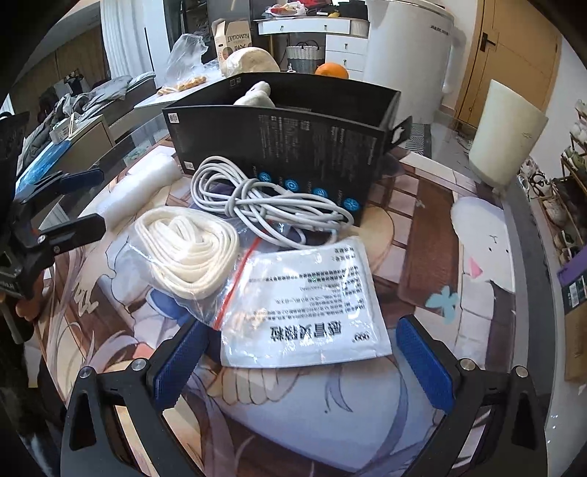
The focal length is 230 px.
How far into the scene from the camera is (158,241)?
0.392 ft

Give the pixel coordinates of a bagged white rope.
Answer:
[187, 251]

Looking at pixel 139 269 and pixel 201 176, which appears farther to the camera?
pixel 201 176

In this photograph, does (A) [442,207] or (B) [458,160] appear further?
(B) [458,160]

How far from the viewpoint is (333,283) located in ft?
0.370

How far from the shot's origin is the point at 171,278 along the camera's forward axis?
106 mm

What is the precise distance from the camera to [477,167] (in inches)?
8.13

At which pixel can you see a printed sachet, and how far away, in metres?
[304,304], 0.109 metres

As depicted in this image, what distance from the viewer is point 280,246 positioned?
0.135m

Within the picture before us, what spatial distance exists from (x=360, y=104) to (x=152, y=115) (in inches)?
47.45

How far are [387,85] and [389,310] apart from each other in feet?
1.099

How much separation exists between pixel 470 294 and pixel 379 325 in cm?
8.4

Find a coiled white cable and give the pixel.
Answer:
(264, 200)

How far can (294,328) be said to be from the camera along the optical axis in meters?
0.104

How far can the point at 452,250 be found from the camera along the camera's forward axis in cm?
14.5

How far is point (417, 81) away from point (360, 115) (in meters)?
0.176

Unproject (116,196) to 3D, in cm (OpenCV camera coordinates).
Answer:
(-17.0, -5.2, 14.6)

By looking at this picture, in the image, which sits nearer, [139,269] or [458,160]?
[139,269]

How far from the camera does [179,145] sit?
159mm

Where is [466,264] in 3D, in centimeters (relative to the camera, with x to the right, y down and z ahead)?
(12.3, 0.8, 13.8)
